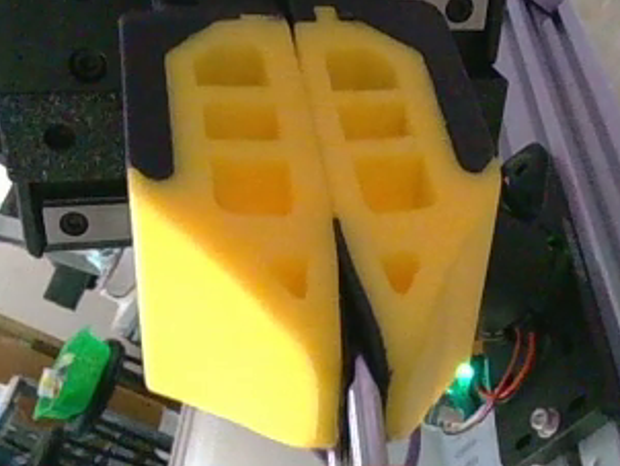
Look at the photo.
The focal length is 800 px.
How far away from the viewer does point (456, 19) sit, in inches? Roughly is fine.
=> Roughly 6 in.
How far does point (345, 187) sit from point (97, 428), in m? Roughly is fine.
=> Roughly 2.84 m.
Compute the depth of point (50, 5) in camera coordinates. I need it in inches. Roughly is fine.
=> Roughly 5 in.
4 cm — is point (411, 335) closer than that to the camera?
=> No.
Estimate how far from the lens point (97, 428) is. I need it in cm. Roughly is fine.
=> Roughly 276 cm.
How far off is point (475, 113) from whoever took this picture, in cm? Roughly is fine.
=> Roughly 12 cm.
